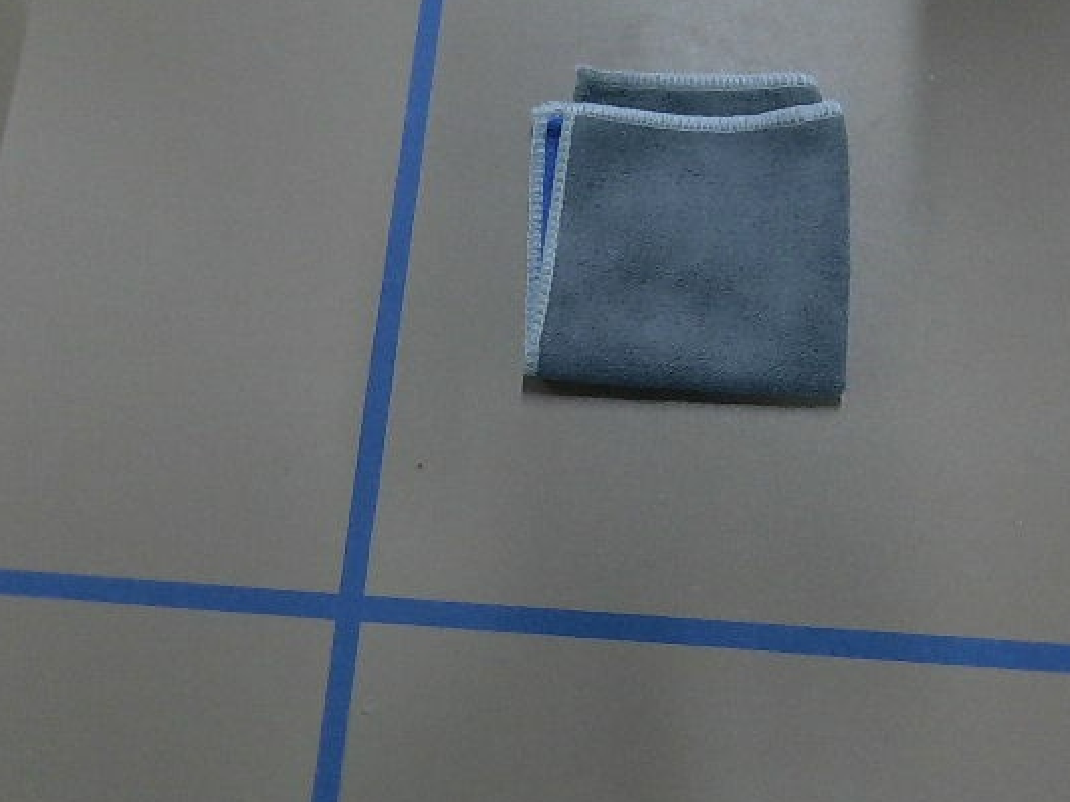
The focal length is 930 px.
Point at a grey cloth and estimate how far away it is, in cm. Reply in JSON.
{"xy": [689, 233], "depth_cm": 37.8}
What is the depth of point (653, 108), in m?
0.389
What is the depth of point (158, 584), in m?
0.367
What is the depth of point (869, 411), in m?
0.367
